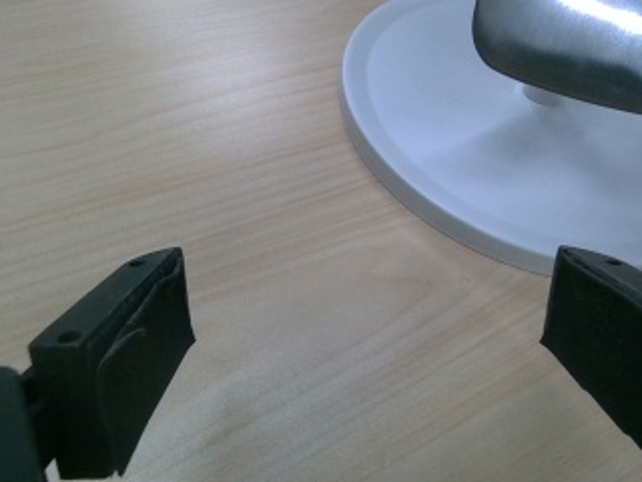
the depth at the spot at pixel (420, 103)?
Approximately 8.4in

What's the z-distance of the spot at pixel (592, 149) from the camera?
Approximately 8.2in

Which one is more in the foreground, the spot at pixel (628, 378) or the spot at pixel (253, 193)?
The spot at pixel (628, 378)

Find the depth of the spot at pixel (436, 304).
Approximately 6.6in

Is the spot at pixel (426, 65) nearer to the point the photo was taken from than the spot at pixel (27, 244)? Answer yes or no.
No

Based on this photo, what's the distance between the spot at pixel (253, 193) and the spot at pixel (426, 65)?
Approximately 4.7in

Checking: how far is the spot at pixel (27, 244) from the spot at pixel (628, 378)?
Approximately 7.5in

